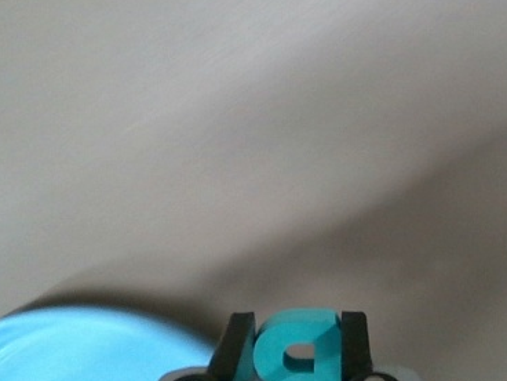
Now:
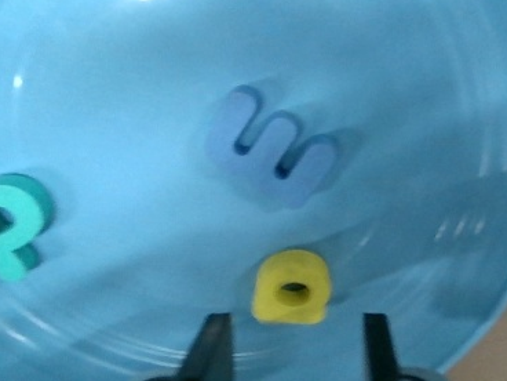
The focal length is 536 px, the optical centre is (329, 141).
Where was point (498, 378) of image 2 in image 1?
out of view
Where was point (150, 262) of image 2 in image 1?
out of view
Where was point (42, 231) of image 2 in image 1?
out of view
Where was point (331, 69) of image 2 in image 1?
out of view
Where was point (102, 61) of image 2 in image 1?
out of view
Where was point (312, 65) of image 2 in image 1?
out of view
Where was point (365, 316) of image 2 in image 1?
on the gripper
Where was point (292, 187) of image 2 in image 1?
out of view
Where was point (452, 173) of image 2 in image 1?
out of view
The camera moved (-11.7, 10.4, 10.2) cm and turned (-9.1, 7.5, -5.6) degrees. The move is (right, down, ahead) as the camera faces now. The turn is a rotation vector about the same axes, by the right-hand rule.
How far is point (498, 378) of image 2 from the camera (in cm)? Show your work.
Same point in image 1: out of view, so can't triangulate
Depth: about 20.4 cm
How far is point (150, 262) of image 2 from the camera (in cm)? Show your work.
Same point in image 1: out of view, so can't triangulate
Depth: about 17.0 cm
